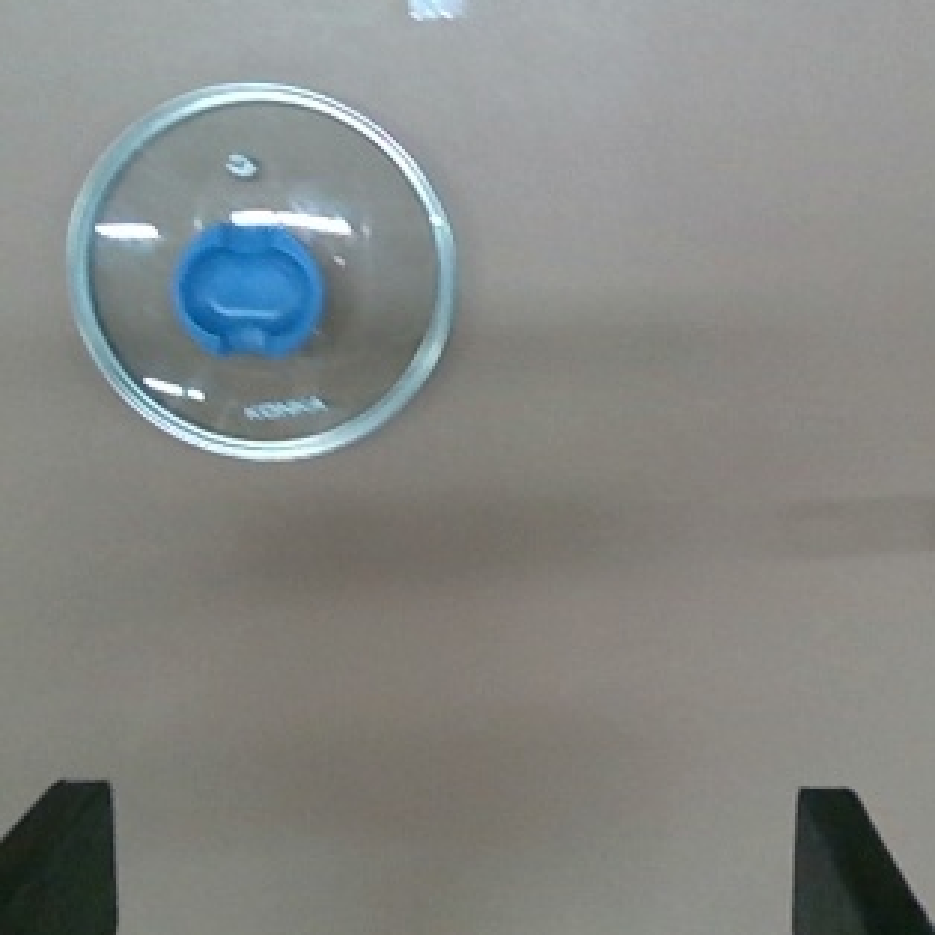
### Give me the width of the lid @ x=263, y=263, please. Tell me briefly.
The physical width of the lid @ x=263, y=263 comes out to 0.174 m.

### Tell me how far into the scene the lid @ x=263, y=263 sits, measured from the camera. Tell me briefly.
The distance from the camera to the lid @ x=263, y=263 is 0.490 m.

